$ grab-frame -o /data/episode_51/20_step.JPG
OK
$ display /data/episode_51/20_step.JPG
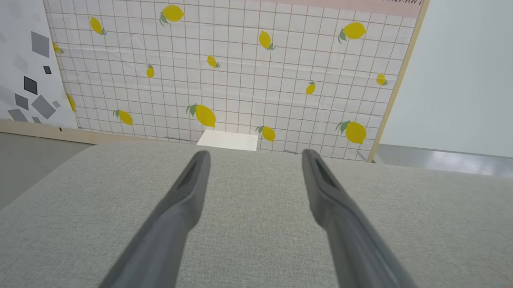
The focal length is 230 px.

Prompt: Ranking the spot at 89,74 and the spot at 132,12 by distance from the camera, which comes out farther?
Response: The spot at 89,74

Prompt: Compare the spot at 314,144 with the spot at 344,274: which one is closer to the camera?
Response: The spot at 344,274

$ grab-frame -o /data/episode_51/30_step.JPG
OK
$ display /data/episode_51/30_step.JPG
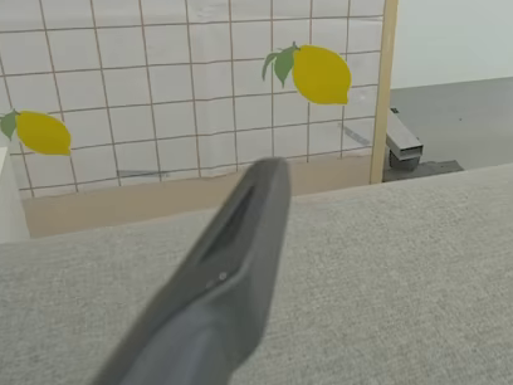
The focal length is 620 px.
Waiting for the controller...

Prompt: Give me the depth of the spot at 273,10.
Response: 739 mm

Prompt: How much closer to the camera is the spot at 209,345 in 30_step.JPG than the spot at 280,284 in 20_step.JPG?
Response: 127 mm

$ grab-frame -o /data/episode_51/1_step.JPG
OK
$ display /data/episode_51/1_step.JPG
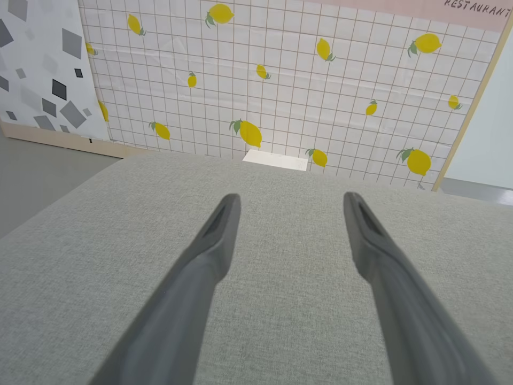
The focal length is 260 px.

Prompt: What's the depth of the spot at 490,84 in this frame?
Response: 791 mm

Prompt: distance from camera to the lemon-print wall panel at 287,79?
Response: 794 mm

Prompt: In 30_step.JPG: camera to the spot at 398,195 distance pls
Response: 323 mm

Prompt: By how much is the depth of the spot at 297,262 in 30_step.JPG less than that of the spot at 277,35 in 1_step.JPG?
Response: 459 mm

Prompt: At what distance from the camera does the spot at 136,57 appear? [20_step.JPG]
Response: 811 mm

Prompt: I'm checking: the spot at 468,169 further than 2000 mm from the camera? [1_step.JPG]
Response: No

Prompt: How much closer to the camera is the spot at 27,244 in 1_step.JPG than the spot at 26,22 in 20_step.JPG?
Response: 482 mm

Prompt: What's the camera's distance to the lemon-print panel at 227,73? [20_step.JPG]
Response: 826 mm

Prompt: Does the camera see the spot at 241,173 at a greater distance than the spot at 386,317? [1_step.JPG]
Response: Yes

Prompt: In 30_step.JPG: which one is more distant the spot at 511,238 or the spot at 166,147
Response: The spot at 166,147

